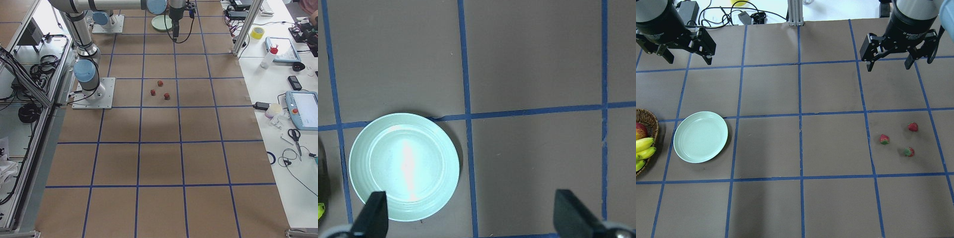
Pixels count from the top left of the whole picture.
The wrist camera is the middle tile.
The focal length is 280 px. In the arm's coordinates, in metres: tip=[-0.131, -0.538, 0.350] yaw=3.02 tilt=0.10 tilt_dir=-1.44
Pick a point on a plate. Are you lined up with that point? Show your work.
Plate: at (404, 165)
Going straight down, the gripper lands at: (466, 129)
Gap right in the image ≈ -0.114 m
Gap up in the image ≈ -0.064 m
Image right, in the arm's axes = (cos(yaw), sin(yaw)) = (cos(3.02), sin(3.02)) = (-0.993, 0.121)
Image up, in the arm's axes = (-sin(yaw), cos(yaw)) = (-0.121, -0.993)
Move = gap right × image right + gap up × image up = -0.114 × (-0.993, 0.121) + (-0.064) × (-0.121, -0.993) = (0.121, 0.050) m
New position = tip + move = (-0.131, -0.538) + (0.121, 0.050) = (-0.010, -0.488) m
Distance to move = √(0.121² + 0.050²) = 0.131 m
Lined up (within 0.02 m)? 0.131 ≥ 0.02, so no
